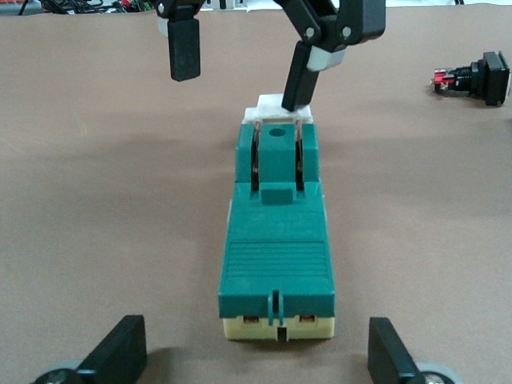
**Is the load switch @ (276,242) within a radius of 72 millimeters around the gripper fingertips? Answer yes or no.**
Yes.

